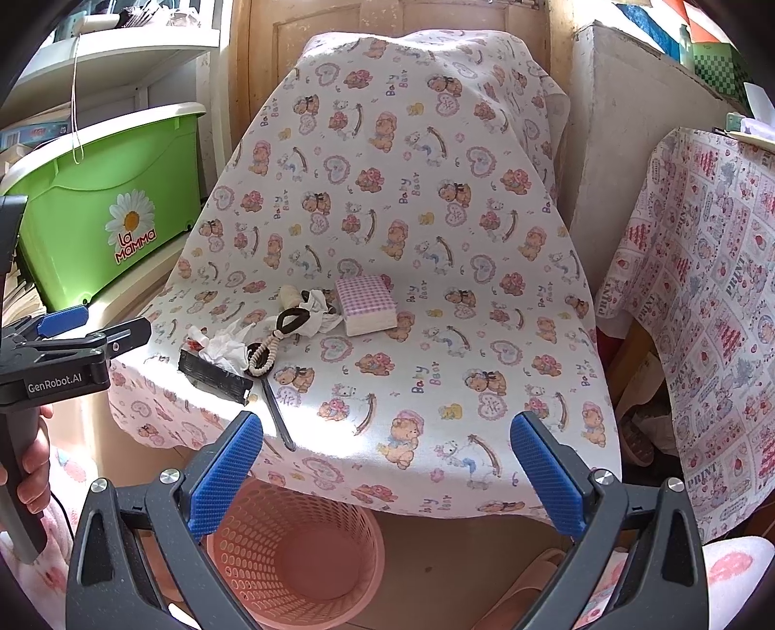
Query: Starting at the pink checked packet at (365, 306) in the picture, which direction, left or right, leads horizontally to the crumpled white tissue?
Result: Left
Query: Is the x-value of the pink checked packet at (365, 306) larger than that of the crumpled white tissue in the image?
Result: Yes
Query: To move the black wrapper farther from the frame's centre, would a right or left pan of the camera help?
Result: Right
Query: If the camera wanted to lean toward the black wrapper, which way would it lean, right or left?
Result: Left
